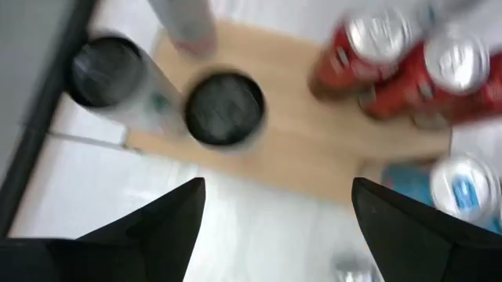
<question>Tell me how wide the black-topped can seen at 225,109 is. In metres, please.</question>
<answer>Approx. 0.053 metres</answer>
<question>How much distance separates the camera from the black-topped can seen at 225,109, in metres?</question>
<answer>Approx. 0.172 metres</answer>
